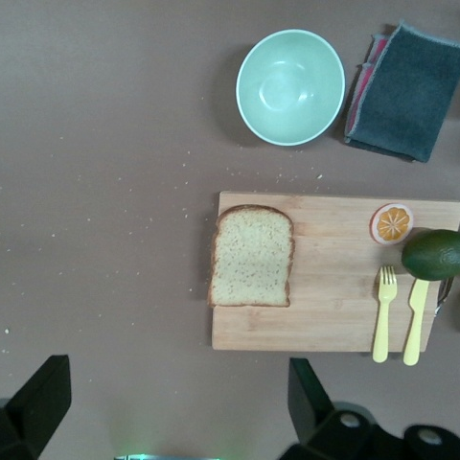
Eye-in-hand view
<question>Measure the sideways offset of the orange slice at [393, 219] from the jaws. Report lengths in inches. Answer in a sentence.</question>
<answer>I need to move sideways to line up with the orange slice at [393, 219], and the move is 10.3 inches right.</answer>
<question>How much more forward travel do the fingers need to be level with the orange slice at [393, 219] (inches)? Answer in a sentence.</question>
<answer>Along the gripper's pointing direction, the orange slice at [393, 219] lies ahead of the fingertips by 13.1 inches.</answer>
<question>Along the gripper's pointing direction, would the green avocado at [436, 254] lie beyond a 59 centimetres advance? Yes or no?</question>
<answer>No.</answer>
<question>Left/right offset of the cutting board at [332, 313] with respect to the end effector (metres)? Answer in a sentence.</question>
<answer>Lining my fingers up with the cutting board at [332, 313] takes a sideways move of 0.196 metres right.</answer>
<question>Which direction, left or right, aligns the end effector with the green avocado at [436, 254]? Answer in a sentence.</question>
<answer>To bring the tool in line with the green avocado at [436, 254], nudge it right.</answer>
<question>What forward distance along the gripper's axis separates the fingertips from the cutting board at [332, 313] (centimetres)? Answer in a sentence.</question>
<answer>The fingertips would draw even with the cutting board at [332, 313] after a forward move of 36.4 centimetres.</answer>
